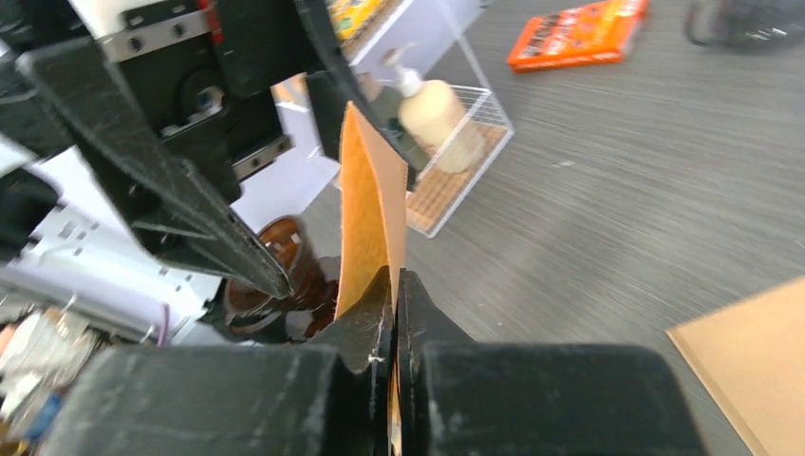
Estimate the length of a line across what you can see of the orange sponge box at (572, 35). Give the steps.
Physical size ≈ 18.1 cm
Edge pixels: (516, 41), (640, 28)
Size in the image = sqrt((640 - 516)^2 + (41 - 28)^2) = 125 px
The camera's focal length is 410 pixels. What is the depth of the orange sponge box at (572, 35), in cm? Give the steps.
Distance = focal length * physical size / size in the image = 410 * 18.1 / 125 = 59.4 cm
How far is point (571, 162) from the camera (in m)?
0.501
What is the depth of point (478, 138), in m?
0.572
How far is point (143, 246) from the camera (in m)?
0.193
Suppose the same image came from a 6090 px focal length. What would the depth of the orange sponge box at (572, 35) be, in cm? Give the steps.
Distance = focal length * physical size / size in the image = 6090 * 18.1 / 125 = 881.8 cm
